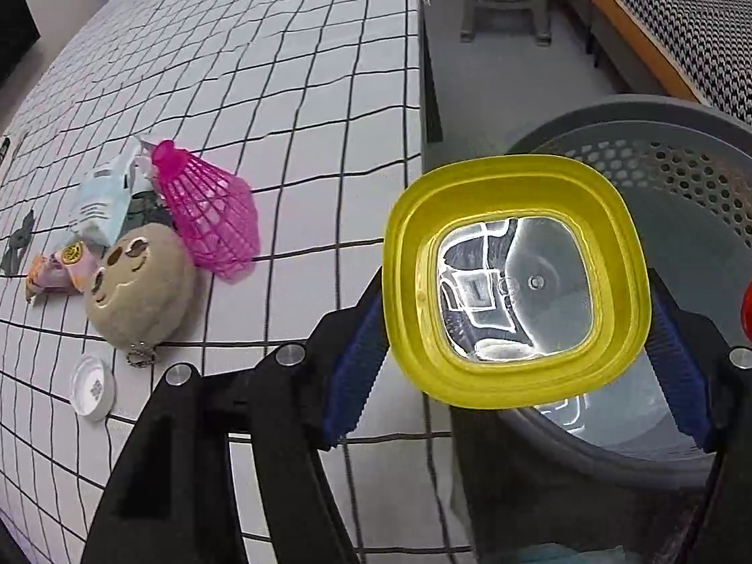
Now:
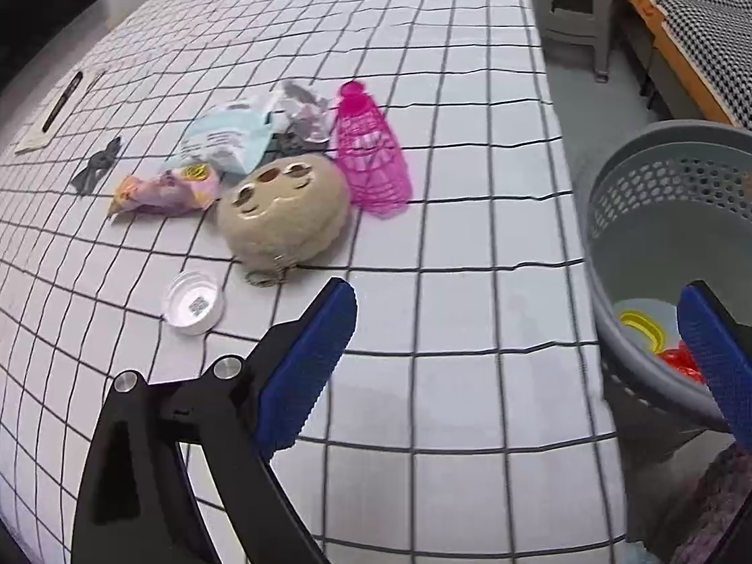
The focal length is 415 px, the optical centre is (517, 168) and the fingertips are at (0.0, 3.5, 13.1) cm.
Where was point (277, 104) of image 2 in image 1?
[133, 165]
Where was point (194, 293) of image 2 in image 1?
[92, 376]
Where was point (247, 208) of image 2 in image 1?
[99, 296]
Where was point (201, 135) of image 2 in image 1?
[78, 208]
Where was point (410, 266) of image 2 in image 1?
[258, 338]
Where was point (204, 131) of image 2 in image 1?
[80, 202]
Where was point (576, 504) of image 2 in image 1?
out of view
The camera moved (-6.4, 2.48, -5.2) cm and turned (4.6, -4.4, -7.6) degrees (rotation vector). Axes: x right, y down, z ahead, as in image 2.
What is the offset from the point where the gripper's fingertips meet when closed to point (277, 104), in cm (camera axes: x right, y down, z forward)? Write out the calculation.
Match in image 1: (133, 165)
Lens distortion: too large to triangulate
Estimated depth ≈ 25.0 cm
Right of the camera ≈ -16.7 cm
Down from the camera ≈ -4.4 cm
Offset = (right, down, depth) − fingertips = (-16.7, -4.4, 25.0) − (0.0, 3.5, 13.1) = (-16.7, -7.9, 11.9) cm
Between the fingers? no
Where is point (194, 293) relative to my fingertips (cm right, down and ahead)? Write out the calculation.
Match in image 1: (92, 376)
Lens distortion: too large to triangulate
Estimated depth ≈ 17.8 cm
Right of the camera ≈ -18.8 cm
Down from the camera ≈ 7.2 cm
Offset = (right, down, depth) − fingertips = (-18.8, 7.2, 17.8) − (0.0, 3.5, 13.1) = (-18.8, 3.7, 4.7) cm
Between the fingers? no
